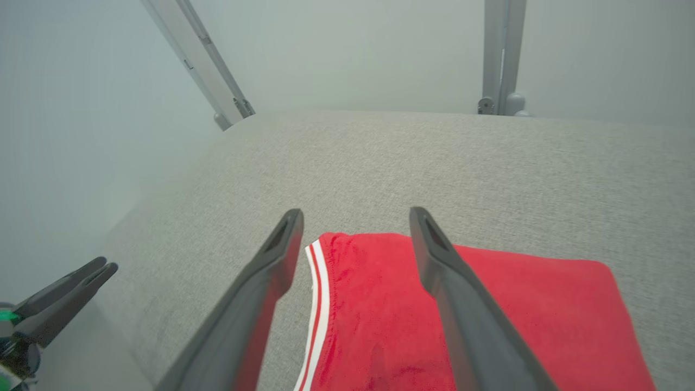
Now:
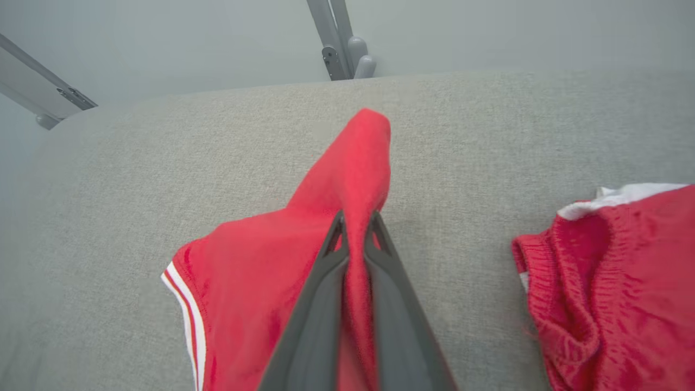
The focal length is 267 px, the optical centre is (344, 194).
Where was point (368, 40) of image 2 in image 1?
[528, 97]
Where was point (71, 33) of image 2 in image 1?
[269, 57]
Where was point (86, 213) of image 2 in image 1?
[290, 177]
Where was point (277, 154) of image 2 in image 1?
[486, 159]
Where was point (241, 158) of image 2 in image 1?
[447, 158]
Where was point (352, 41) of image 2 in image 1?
[511, 96]
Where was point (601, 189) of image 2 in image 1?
out of view
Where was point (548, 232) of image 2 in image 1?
out of view
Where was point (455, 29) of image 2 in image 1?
[629, 98]
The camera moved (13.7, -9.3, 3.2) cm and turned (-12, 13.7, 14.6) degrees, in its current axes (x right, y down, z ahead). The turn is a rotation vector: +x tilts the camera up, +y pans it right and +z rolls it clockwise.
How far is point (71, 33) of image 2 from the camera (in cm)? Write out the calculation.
In image 1: (269, 57)
Lens distortion: too large to triangulate
Depth by eye ≈ 61.6 cm
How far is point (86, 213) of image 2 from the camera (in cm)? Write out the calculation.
In image 1: (290, 177)
Lens distortion: too large to triangulate
Depth by eye ≈ 31.6 cm
